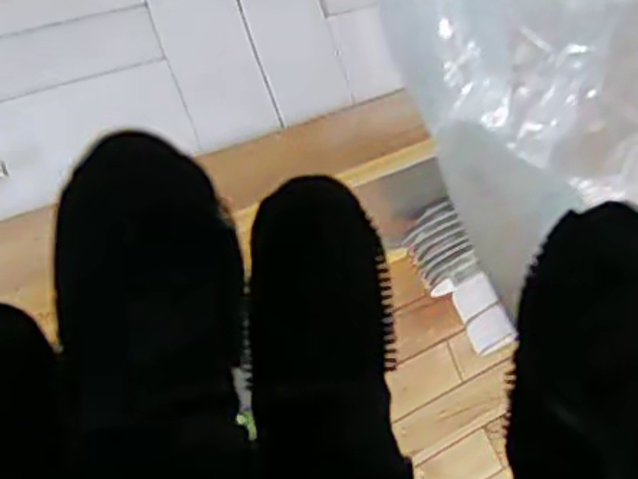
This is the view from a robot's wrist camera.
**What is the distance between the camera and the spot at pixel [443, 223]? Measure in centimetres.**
46.9 cm

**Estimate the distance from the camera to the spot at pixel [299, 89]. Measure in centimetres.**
44.5 cm

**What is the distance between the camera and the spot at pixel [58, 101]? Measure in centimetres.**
38.1 cm

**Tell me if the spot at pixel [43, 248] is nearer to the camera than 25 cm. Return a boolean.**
false

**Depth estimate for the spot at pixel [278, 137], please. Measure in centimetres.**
43.7 cm

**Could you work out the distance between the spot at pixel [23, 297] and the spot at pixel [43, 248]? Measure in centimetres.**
2.5 cm

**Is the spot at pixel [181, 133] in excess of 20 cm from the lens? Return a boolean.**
true

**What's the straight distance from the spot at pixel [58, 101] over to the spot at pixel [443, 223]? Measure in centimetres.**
22.2 cm

